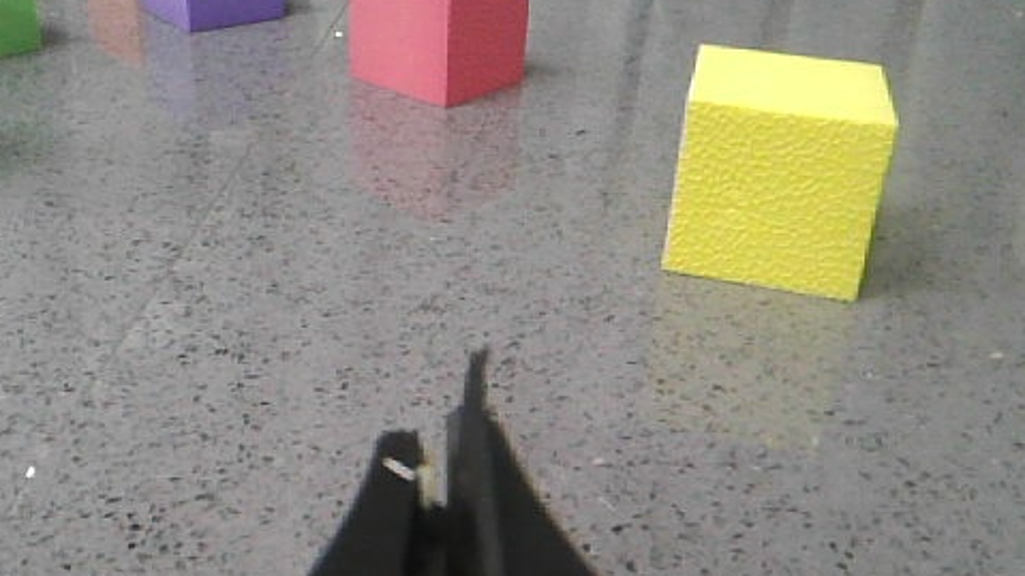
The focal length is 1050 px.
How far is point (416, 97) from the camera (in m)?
0.491
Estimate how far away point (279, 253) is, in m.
0.347
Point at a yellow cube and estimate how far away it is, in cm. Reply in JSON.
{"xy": [788, 135], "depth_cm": 31.5}
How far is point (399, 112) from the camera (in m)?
0.473
